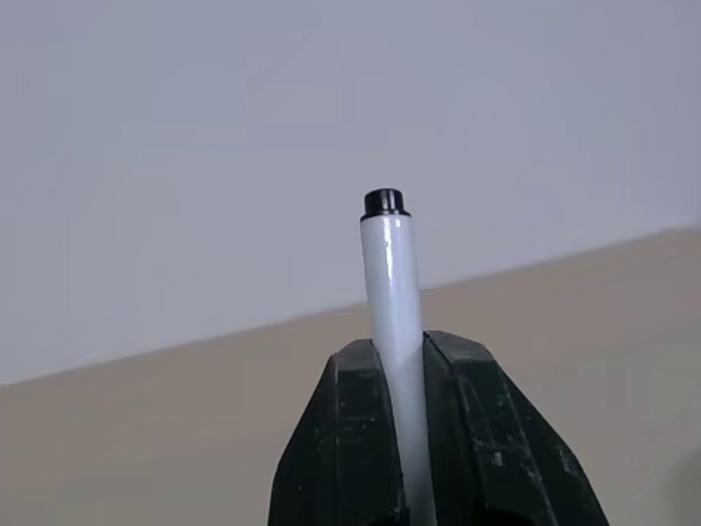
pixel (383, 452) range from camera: 6 cm
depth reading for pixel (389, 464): 6 cm
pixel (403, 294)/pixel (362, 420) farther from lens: Pixel (403, 294)
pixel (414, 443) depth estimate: 9 cm
